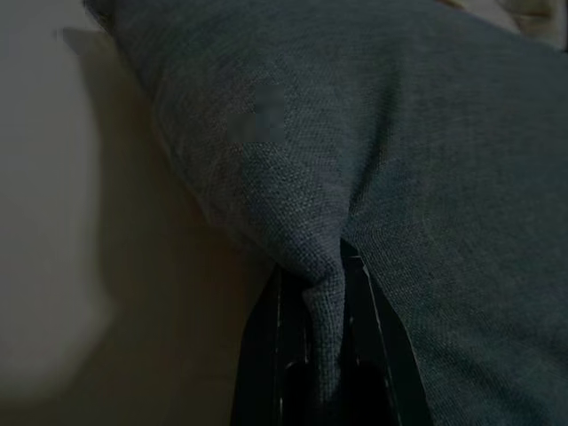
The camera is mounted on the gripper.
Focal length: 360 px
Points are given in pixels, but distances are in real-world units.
What is the direct line distance between the spot at pixel x=105, y=177 and the spot at pixel x=266, y=182?

I'd say 136 mm.

Which one is closer up, the spot at pixel x=105, y=177 or the spot at pixel x=415, y=247?

the spot at pixel x=415, y=247

Depth ordering question: the spot at pixel x=195, y=47 in front of the spot at pixel x=377, y=356 relative to the camera? Yes or no?

no

